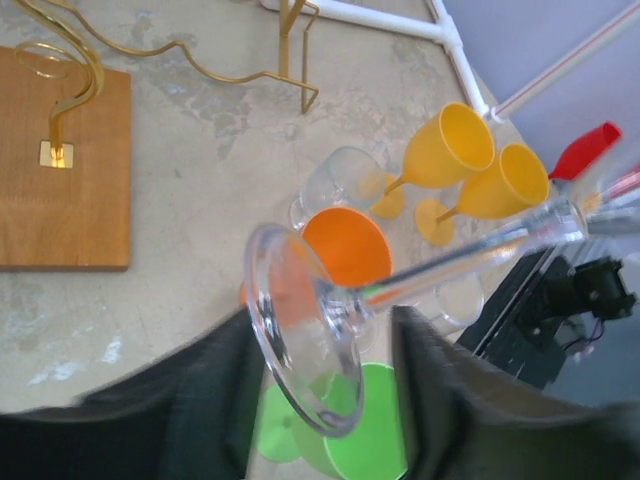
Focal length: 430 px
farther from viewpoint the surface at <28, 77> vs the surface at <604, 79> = surface at <604, 79>
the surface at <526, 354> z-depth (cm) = 62.5
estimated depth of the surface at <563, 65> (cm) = 61.5
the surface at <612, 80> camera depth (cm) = 71.7
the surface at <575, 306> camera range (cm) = 63.7
